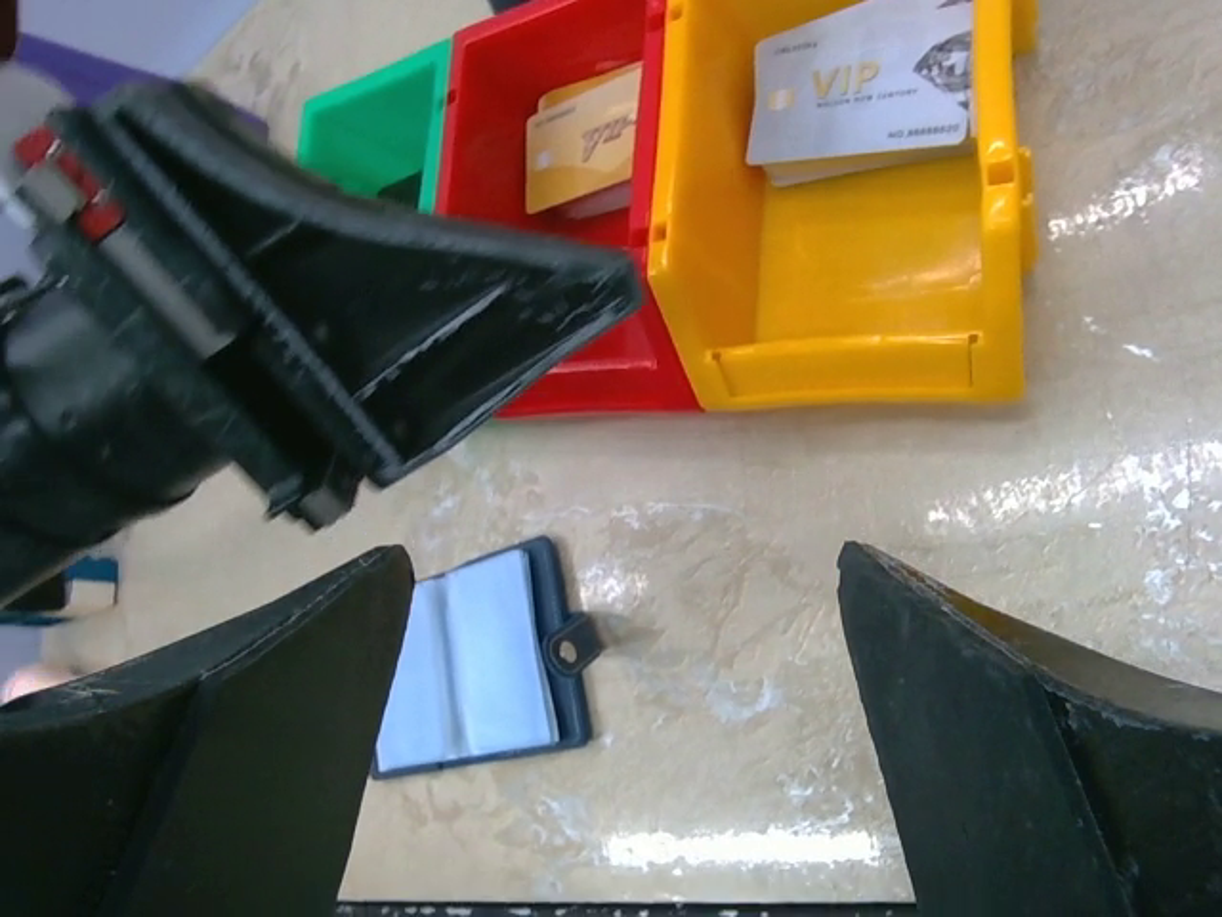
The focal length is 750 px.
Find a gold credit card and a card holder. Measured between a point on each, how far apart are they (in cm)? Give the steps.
Gold credit card: at (581, 117), depth: about 36.3 cm
Card holder: at (487, 658), depth: about 38.4 cm
Offset across the image: about 27.2 cm
Depth offset = 38.4 - 36.3 = 2.1 cm
Straight-line distance = sqrt(offset across the image^2 + depth offset^2) = sqrt(27.2^2 + 2.1^2) = 27.3 cm
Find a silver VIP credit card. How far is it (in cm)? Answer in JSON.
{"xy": [860, 86], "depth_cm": 28.7}
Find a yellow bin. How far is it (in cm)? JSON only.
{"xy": [860, 362], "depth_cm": 26.7}
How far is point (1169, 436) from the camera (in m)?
0.25
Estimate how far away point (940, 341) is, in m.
0.25
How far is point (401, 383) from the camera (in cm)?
18.7
